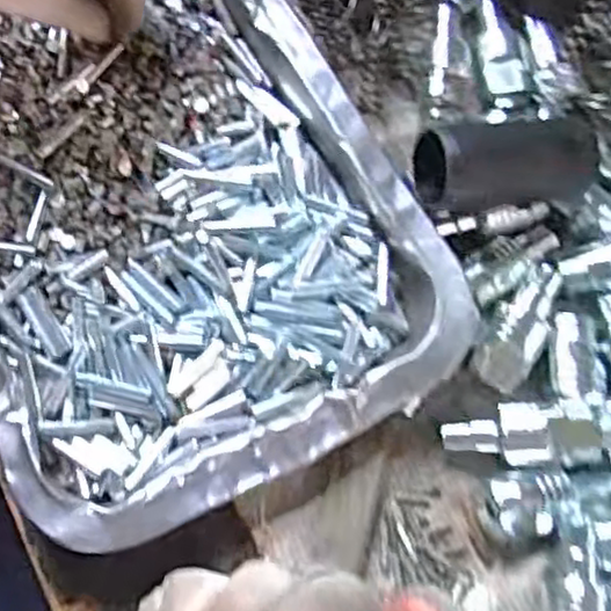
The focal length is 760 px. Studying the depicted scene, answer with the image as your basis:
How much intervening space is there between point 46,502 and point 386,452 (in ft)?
0.424

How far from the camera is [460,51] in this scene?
1.188 ft

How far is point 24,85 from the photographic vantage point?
12.43 inches

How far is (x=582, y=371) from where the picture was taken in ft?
1.083

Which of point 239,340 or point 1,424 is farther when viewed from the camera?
point 239,340

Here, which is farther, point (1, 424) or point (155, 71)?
point (155, 71)

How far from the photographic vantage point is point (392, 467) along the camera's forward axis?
1.030 ft

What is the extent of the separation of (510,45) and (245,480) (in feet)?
0.748

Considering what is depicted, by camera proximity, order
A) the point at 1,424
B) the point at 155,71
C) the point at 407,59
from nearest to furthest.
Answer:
the point at 1,424 < the point at 155,71 < the point at 407,59

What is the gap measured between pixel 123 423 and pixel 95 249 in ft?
0.231

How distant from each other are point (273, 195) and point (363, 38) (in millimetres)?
94

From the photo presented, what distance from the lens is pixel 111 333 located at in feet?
0.957

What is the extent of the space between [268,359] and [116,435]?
63 mm

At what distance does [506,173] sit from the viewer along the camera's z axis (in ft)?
1.025

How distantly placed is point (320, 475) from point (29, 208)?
15.5 centimetres

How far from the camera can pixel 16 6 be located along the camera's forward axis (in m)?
0.274

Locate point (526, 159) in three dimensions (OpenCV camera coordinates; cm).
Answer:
(8.2, -5.8, 31.3)

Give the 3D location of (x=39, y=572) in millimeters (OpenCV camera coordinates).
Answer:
(-99, 98, 283)

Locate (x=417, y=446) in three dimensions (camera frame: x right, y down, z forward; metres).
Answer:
(0.040, 0.052, 0.321)

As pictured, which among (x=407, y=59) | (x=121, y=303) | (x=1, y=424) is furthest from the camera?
(x=407, y=59)

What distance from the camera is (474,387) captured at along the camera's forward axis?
0.341m

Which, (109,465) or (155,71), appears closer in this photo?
(109,465)

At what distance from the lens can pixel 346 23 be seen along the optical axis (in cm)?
34.7
